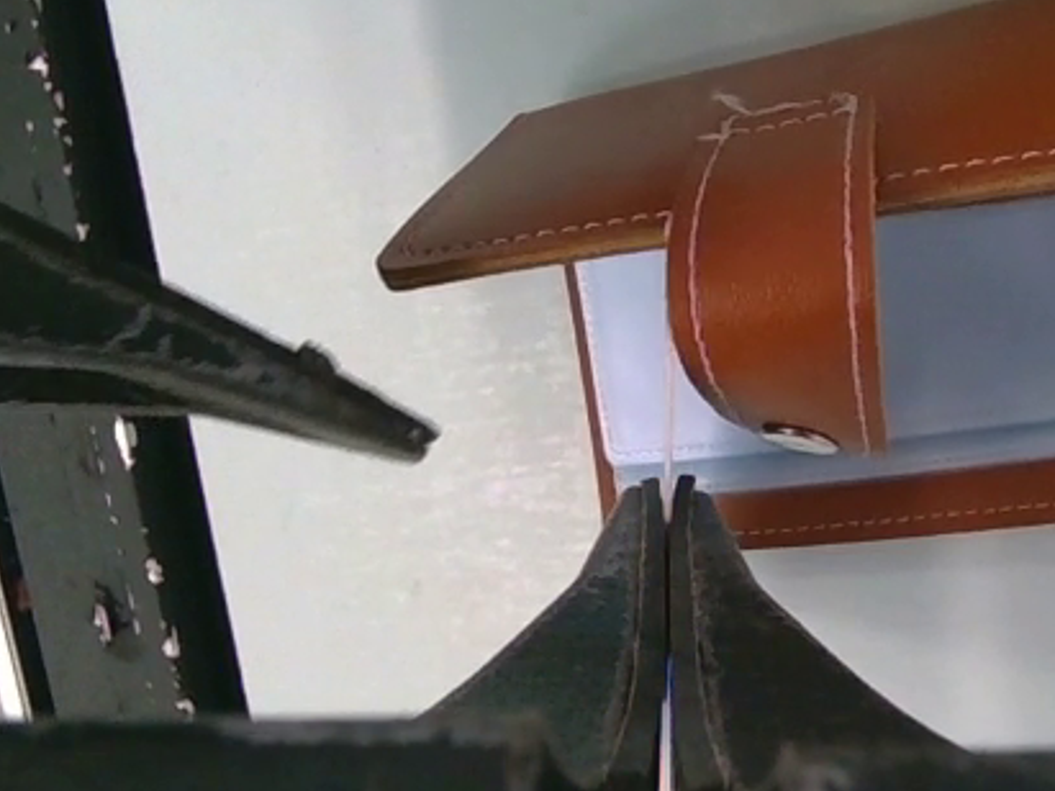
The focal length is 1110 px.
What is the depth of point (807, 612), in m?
0.208
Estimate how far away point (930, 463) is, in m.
0.178
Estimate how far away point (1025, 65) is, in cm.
14.8
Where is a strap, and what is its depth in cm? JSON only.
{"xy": [776, 283], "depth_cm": 11.8}
